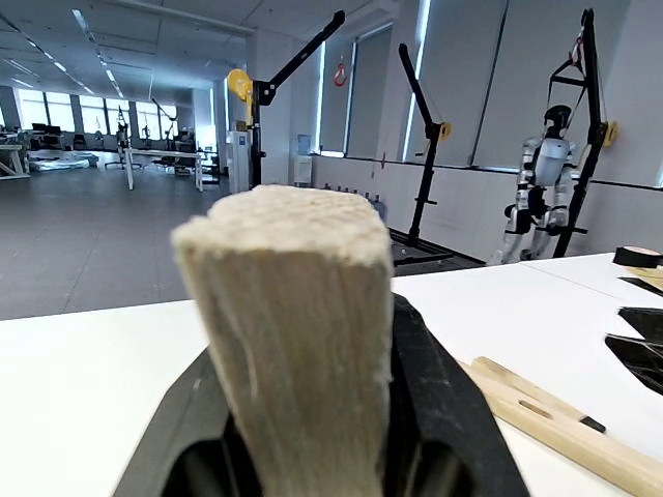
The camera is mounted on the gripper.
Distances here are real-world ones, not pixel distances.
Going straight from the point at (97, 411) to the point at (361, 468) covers 0.300m.
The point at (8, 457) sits 0.219m from the camera.
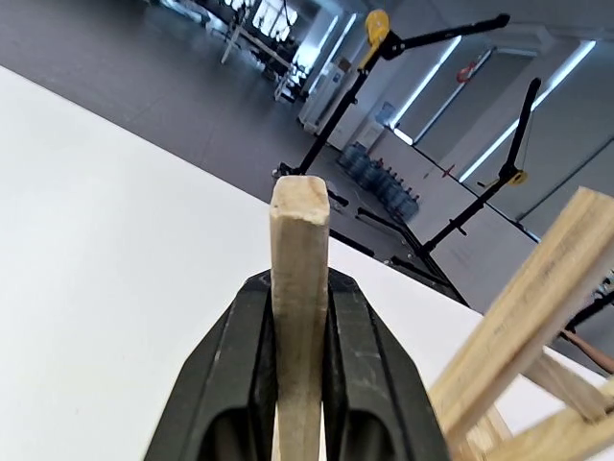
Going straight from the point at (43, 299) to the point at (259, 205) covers 0.293m.
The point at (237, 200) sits 0.414m from the camera.
